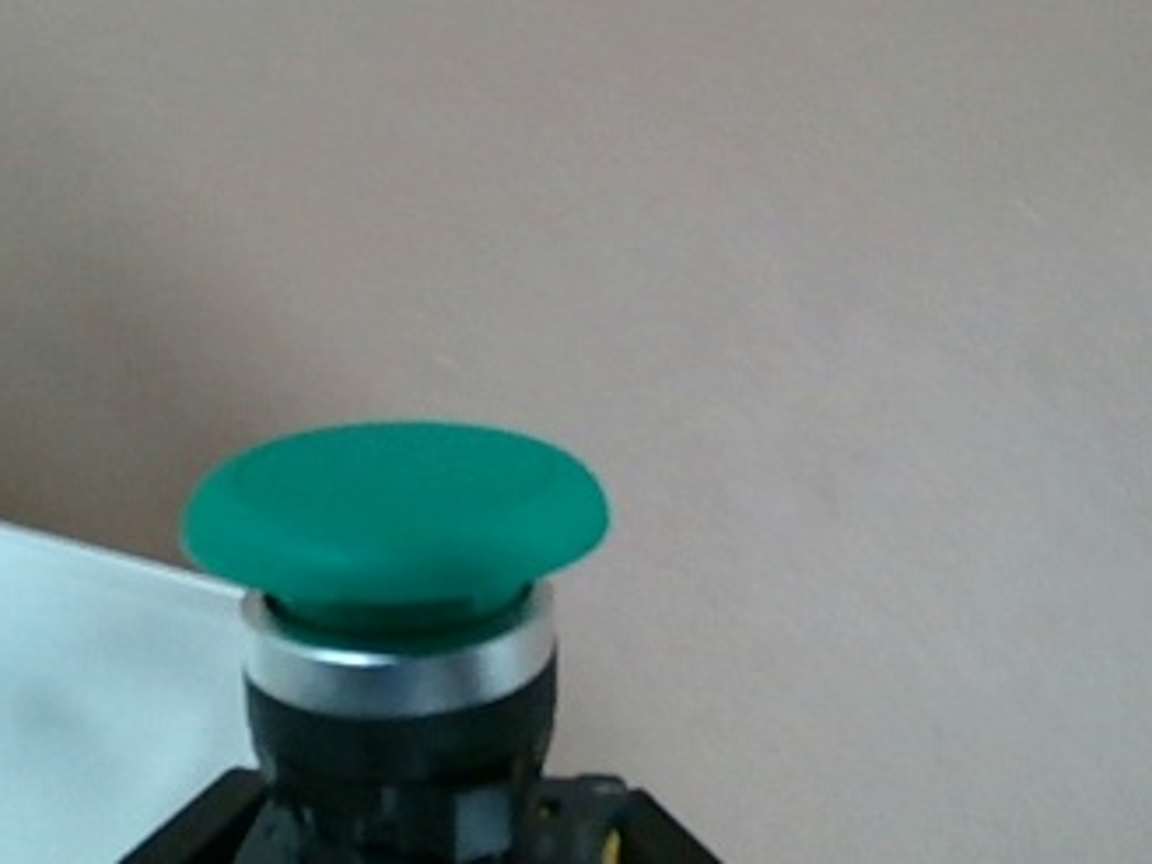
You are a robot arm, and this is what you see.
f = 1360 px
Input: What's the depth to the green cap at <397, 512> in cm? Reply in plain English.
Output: It's 12.9 centimetres away.
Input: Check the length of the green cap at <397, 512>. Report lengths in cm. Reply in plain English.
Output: 4.1 centimetres or so.
